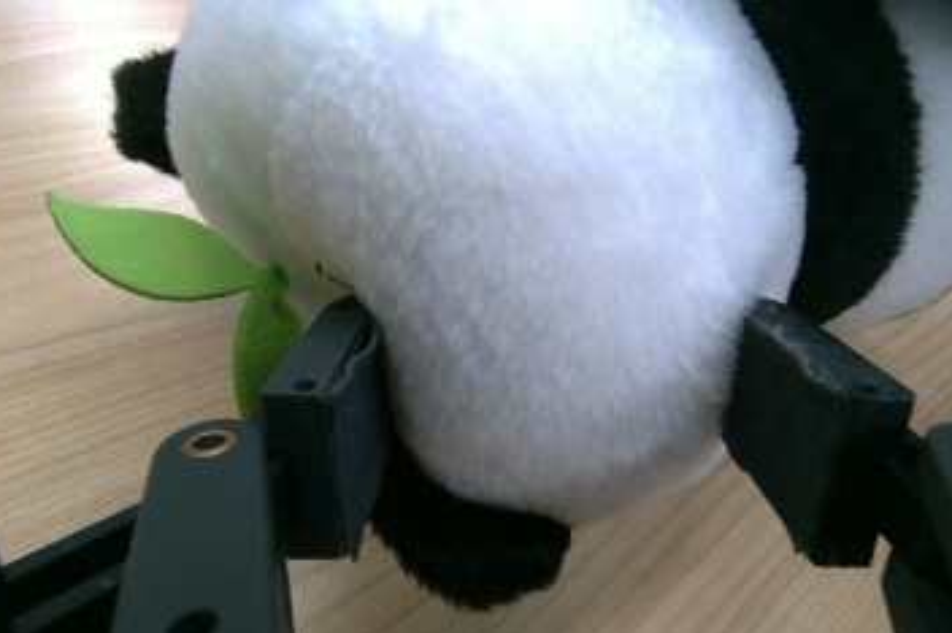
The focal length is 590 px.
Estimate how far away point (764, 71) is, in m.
0.101
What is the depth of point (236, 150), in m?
0.094
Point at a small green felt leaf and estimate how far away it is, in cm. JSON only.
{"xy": [260, 344], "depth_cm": 10.9}
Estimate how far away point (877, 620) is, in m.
0.159
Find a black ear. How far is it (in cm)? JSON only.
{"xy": [480, 553], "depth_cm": 10.0}
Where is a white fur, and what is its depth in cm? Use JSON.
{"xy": [517, 155], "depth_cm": 7.6}
